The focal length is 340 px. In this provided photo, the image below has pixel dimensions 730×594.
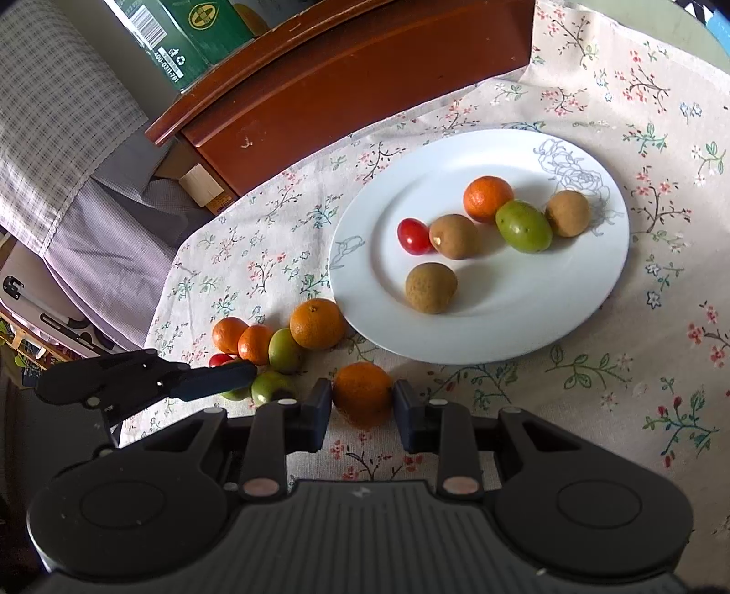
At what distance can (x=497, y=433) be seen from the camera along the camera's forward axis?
85 millimetres

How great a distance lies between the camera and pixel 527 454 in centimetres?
6.3

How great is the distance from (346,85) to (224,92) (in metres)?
0.130

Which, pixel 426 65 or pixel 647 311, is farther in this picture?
pixel 426 65

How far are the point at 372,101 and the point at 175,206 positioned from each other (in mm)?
408

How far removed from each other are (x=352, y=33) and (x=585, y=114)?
233 millimetres

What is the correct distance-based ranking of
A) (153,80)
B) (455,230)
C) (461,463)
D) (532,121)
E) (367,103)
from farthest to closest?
(153,80) → (367,103) → (532,121) → (455,230) → (461,463)

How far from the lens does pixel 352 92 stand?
0.310 metres

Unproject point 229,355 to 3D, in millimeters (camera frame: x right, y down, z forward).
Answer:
(-101, 37, 249)

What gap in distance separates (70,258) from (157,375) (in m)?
0.548

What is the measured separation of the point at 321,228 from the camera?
0.301m

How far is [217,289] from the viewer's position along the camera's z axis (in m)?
0.339

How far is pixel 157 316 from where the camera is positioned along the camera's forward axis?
0.378m

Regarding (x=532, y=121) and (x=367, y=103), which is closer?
(x=532, y=121)

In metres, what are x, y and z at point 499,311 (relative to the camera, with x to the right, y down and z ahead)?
(0.073, 0.002, 0.168)

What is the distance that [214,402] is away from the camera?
0.795ft

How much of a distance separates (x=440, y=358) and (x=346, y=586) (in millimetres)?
135

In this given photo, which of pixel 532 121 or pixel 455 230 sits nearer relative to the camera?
pixel 455 230

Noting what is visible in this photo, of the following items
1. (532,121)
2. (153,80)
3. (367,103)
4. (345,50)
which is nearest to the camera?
(532,121)

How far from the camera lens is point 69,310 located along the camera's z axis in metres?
0.605

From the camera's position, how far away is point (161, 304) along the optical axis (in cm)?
39.0

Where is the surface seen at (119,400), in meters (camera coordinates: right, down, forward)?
(-0.129, 0.050, 0.144)

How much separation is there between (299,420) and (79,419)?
0.425 feet
